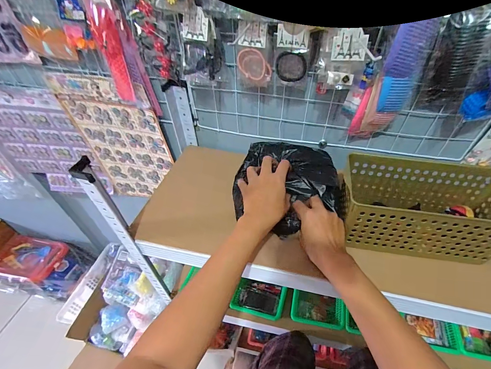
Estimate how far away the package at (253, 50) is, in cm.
44.8
